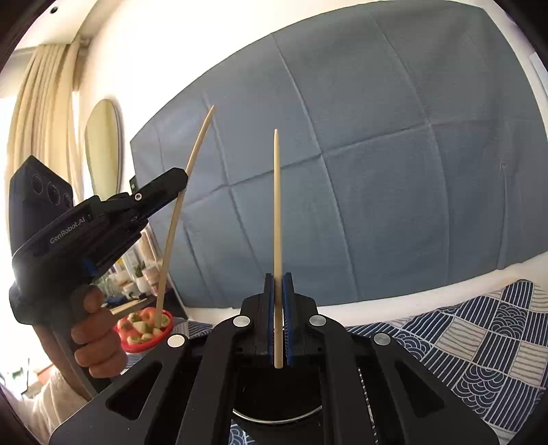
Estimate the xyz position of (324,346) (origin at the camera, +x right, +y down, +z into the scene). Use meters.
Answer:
(0.018, 0.042, 0.065)

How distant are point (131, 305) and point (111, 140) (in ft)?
2.046

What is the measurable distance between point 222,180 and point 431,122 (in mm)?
432

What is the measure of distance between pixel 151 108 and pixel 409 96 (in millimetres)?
669

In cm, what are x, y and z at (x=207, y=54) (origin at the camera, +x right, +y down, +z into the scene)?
(-16.5, -43.4, 37.3)

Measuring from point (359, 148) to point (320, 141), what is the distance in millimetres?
68

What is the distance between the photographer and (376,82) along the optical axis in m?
0.267

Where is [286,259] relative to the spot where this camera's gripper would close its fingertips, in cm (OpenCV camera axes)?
(2.7, 3.0, 30.5)

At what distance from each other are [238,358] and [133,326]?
478 mm

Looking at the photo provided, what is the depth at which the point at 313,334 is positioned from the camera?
0.246ft

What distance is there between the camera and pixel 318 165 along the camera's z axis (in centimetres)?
35.5

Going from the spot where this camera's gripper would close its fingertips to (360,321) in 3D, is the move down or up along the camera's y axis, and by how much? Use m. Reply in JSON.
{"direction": "down", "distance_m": 0.141}

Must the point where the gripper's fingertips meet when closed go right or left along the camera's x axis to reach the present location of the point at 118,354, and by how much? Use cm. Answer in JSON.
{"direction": "left", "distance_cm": 12.3}

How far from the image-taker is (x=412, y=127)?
0.266 metres

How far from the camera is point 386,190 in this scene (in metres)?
0.316

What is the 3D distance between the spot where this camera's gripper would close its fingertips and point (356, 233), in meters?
0.276

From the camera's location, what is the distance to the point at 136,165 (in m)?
0.583

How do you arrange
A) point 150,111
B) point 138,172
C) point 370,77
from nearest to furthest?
point 370,77 < point 150,111 < point 138,172

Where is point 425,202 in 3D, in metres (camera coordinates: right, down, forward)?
(0.261, -0.044, 0.291)

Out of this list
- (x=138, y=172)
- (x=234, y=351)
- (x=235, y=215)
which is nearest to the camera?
(x=234, y=351)

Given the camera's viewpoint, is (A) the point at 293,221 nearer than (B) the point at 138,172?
Yes

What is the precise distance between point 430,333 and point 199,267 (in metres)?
0.563

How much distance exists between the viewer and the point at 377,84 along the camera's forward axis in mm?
268

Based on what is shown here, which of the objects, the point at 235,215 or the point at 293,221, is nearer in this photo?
the point at 293,221

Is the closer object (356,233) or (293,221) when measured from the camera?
(356,233)

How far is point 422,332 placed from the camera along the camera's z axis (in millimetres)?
244

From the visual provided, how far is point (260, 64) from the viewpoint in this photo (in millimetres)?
336
